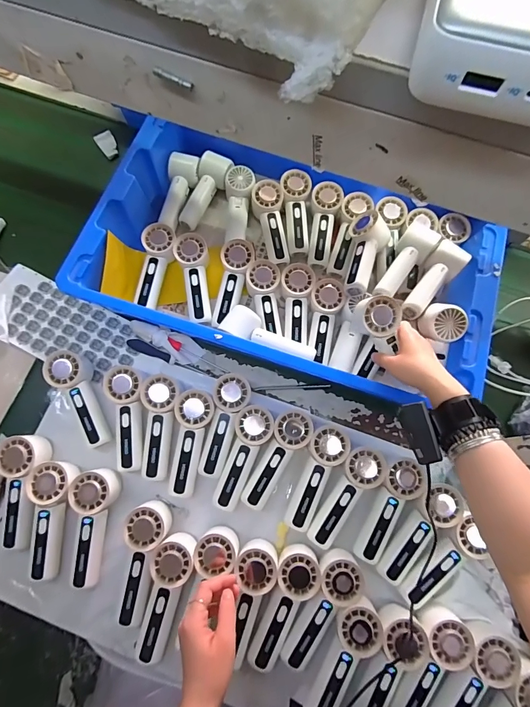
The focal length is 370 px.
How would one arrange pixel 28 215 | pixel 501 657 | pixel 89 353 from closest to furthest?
pixel 501 657 → pixel 89 353 → pixel 28 215

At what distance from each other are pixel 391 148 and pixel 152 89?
0.424 ft

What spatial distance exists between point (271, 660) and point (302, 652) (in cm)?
4.4

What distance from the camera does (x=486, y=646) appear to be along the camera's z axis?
1.581 feet

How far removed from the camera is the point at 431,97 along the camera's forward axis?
131 mm

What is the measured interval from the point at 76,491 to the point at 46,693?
131.6 cm

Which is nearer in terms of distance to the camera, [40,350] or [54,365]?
[54,365]

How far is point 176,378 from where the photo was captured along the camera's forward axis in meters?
0.608

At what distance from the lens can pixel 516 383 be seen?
25.25 inches

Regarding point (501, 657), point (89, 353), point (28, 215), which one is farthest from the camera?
point (28, 215)

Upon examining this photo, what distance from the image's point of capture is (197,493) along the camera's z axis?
0.554 metres

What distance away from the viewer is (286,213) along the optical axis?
2.279ft

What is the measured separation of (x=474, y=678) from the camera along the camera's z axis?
48.2 cm

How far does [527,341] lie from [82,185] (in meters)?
0.952

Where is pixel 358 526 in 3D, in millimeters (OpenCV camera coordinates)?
(140, 259, 549)

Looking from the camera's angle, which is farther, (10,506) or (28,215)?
(28,215)

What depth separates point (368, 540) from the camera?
52.5 cm

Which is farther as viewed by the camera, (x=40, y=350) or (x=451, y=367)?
(x=40, y=350)

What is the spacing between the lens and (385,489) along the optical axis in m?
0.540

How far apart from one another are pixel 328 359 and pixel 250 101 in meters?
0.460

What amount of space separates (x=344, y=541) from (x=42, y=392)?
1.749 ft

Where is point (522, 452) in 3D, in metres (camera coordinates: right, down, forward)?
(0.324, 0.125, 0.461)

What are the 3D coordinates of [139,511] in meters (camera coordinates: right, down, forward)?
(-0.176, 0.221, 0.512)
